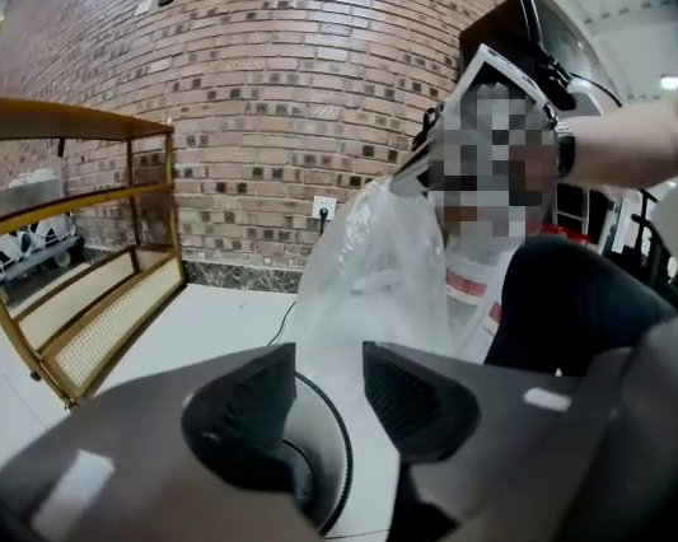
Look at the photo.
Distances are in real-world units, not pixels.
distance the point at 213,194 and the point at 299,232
38.0 centimetres.
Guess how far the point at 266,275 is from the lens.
79.3 centimetres.
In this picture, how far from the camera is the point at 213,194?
62.5 centimetres.
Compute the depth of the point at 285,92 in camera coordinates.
49.6 centimetres.
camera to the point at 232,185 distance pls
62.3 centimetres.
